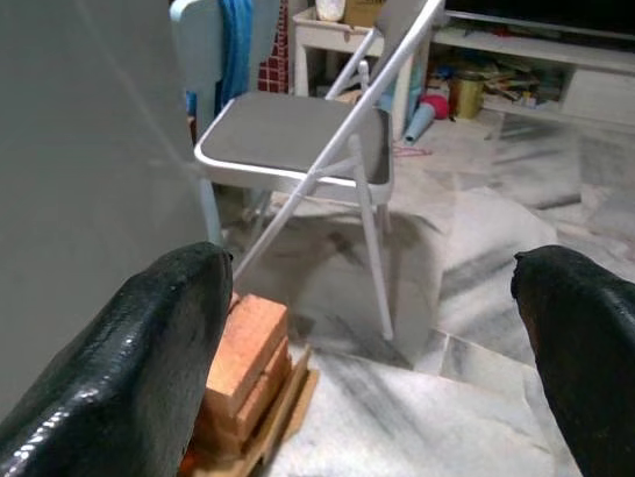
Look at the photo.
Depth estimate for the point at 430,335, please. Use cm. 107.4 cm.
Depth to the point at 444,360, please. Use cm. 102.2 cm.
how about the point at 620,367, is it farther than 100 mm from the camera No.
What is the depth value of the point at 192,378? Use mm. 80 mm.
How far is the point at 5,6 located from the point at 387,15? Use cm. 76.3 cm.
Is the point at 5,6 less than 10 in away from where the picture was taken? No.
